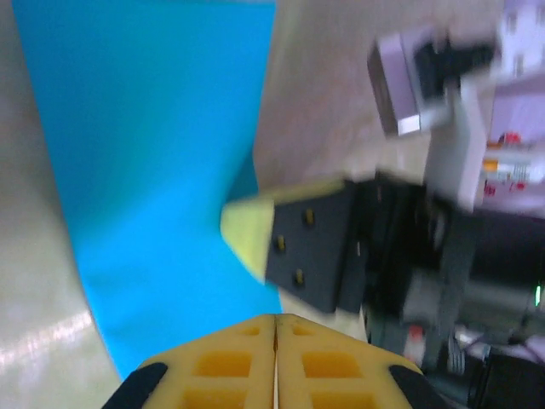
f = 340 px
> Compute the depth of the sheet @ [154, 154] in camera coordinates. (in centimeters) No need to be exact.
14
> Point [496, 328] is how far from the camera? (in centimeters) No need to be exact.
14
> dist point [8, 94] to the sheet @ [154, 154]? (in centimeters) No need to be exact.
5
